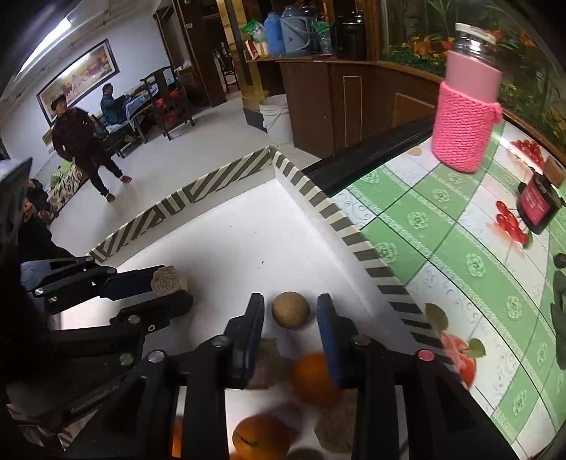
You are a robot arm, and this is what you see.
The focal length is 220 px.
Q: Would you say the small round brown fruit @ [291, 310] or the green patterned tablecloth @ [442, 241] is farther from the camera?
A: the green patterned tablecloth
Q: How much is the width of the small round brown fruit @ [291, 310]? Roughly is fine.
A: approx. 2 cm
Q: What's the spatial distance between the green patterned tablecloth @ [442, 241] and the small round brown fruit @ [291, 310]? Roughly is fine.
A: approx. 14 cm
